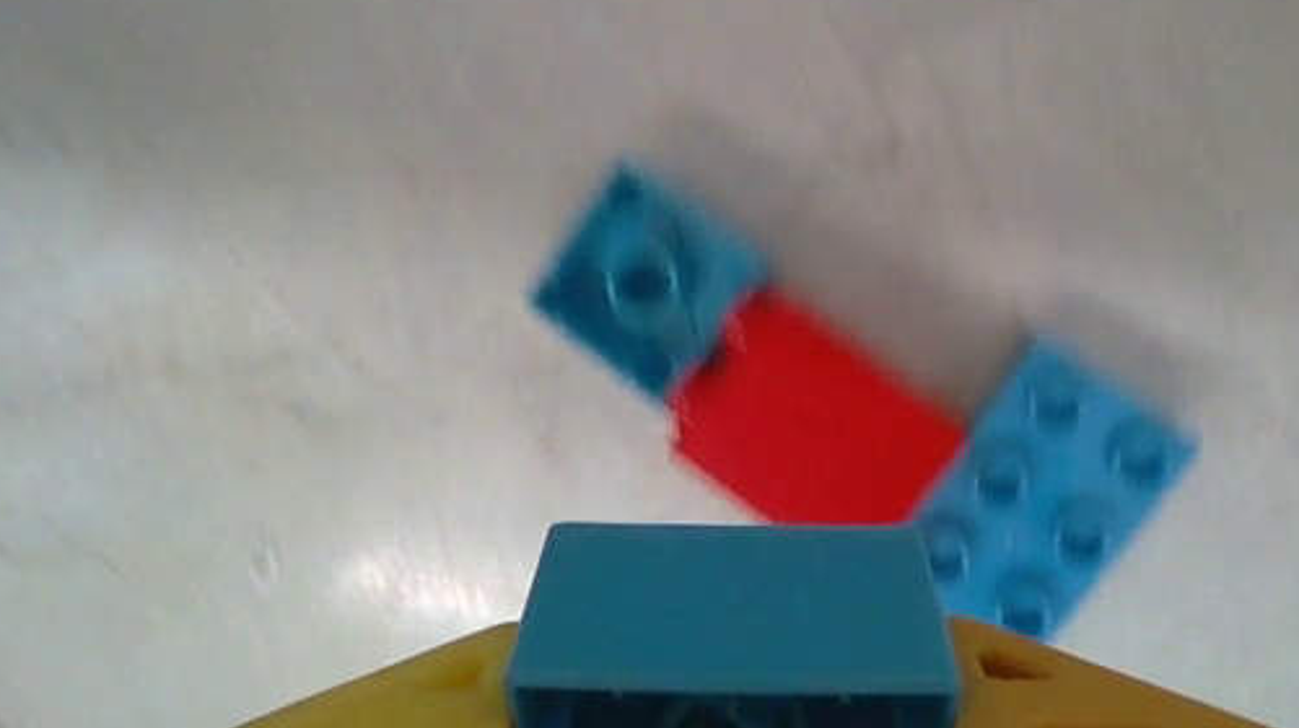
### Which way, left or right in the camera's view, would the square blue brick @ (649,273) move if kicked on the side turned away from the oblong blue brick @ (1056,480)?
Right

### Which is horizontally closer to the image's left edge, the square blue brick @ (649,273) or the oblong blue brick @ (1056,480)?
The square blue brick

### If you convert top-origin pixel y to y-up coordinates using y' = height - y, which has the smaller y', the square blue brick @ (649,273) or the red brick @ (818,423)?
The red brick

